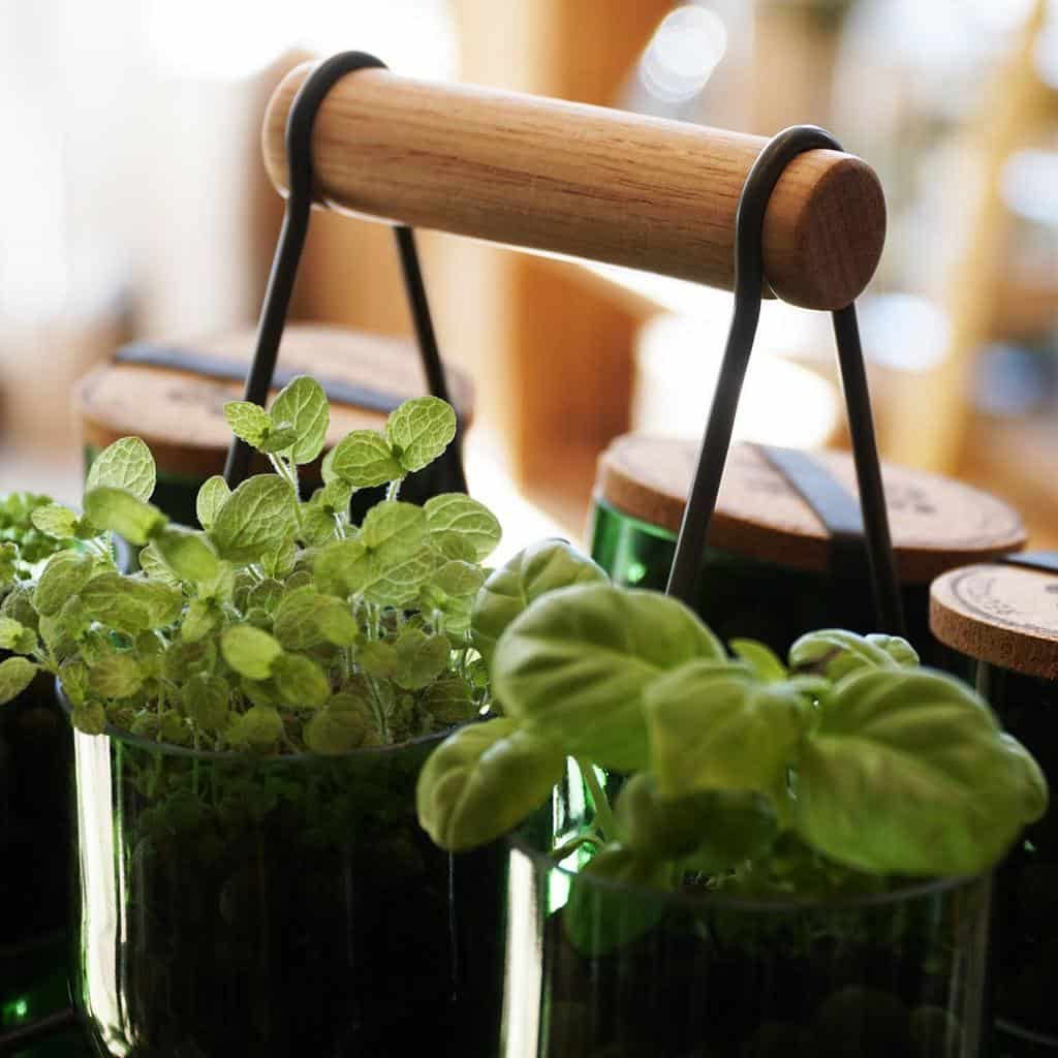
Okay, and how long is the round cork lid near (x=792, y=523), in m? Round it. Measured along its longest side, the round cork lid near (x=792, y=523) is about 0.09 m.
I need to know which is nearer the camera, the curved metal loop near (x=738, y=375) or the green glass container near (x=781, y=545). Of the green glass container near (x=781, y=545) and the curved metal loop near (x=738, y=375), the one nearer the lens is the curved metal loop.
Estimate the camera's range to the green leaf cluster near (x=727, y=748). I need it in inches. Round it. The distance between the lens and the green leaf cluster near (x=727, y=748) is 10 in.
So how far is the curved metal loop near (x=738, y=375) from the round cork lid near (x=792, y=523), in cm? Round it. The actual distance between the curved metal loop near (x=738, y=375) and the round cork lid near (x=792, y=523) is close to 10 cm.
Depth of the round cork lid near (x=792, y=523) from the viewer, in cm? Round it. The estimated depth of the round cork lid near (x=792, y=523) from the camera is 43 cm.
